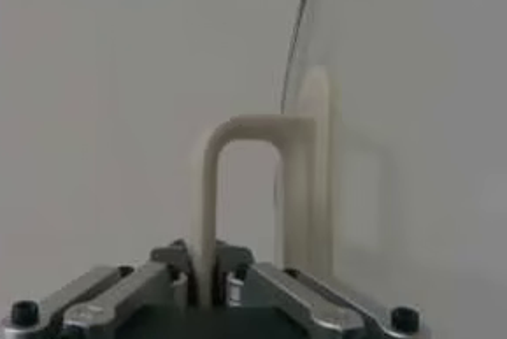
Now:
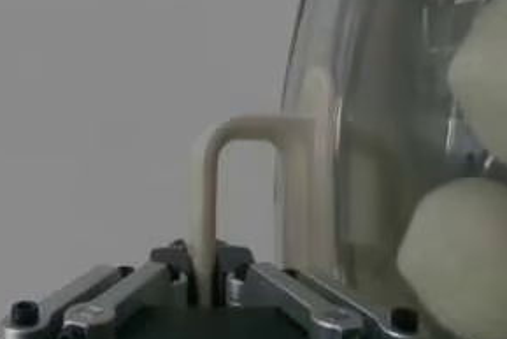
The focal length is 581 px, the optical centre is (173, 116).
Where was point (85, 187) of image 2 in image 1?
out of view
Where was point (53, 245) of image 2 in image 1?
out of view
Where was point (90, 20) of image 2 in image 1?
out of view
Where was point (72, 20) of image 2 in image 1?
out of view
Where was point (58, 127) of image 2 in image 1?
out of view
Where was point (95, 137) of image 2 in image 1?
out of view
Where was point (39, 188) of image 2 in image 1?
out of view
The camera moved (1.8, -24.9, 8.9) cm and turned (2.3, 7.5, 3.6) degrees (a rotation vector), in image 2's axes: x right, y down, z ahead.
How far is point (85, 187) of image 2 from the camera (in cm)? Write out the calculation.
Match in image 1: out of view, so can't triangulate
Depth by eye ≈ 48.4 cm
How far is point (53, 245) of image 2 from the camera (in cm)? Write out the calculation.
Match in image 1: out of view, so can't triangulate
Depth by eye ≈ 48.3 cm
